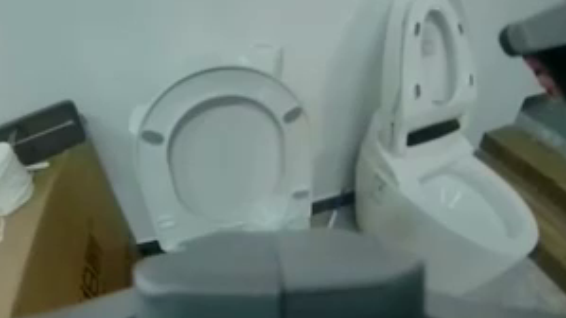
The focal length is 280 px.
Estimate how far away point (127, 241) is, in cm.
89.4
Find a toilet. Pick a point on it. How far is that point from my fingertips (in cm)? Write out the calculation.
Where the fingertips would meet: pixel (284, 267), depth ~ 11.0 cm
Toilet: pixel (222, 150), depth ~ 56.3 cm
Ahead = object depth - fingertip depth = 56.3 - 11.0 = 45.3 cm
Right of the fingertips ~ -9.3 cm
Down from the fingertips ~ -2.5 cm
Straight-line distance = sqrt(ahead**2 + right**2 + down**2) = sqrt(45.3**2 + (-9.3)**2 + (-2.5)**2) = 46.3 cm
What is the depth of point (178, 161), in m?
0.542
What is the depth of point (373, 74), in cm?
96.1
